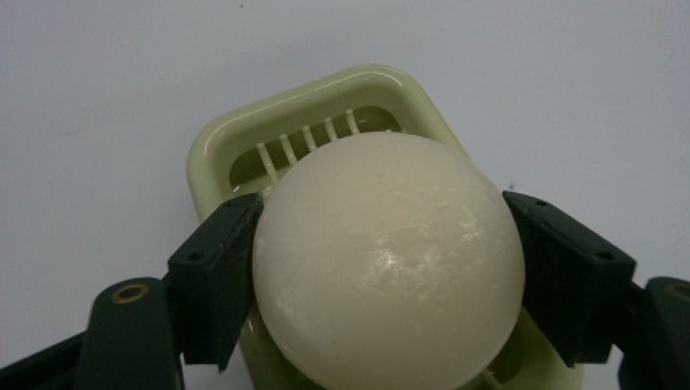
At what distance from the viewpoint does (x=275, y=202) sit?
0.084m

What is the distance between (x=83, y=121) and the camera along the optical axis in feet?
0.505

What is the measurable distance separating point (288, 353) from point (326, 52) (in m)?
0.140

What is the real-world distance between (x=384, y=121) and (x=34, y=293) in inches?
5.66

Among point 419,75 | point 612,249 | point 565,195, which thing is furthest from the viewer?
point 419,75

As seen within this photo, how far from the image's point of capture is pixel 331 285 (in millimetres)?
71

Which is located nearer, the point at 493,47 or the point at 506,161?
the point at 506,161

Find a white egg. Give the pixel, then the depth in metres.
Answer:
(389,264), 0.071 metres

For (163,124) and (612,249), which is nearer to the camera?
(612,249)

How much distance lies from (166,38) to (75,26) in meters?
0.047

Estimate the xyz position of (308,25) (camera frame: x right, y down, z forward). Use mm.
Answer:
(-18, -85, 175)

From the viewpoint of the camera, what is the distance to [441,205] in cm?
7.7

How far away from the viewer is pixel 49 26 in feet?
0.567

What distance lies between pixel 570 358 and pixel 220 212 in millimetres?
83

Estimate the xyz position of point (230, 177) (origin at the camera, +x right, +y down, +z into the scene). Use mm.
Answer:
(-41, -6, 125)

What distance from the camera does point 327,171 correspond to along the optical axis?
83 mm

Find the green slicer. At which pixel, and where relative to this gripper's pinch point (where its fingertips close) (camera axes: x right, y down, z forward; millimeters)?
(244,138), offset (-44, -27, 8)

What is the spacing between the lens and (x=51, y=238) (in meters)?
0.135

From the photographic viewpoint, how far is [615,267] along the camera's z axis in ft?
0.212
